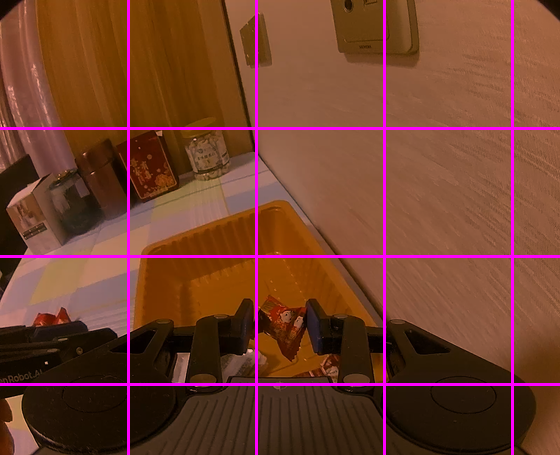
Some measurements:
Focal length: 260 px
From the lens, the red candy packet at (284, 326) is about 13.1cm away.
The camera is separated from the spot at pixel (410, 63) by 11.1cm.
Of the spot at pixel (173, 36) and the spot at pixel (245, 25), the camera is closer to the spot at pixel (245, 25).
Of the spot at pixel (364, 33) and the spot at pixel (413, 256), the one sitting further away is the spot at pixel (413, 256).
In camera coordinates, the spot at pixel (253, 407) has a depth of 4.7cm.
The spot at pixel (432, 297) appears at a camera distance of 17.0cm.
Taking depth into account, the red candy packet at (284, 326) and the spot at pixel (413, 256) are 11.8cm apart.
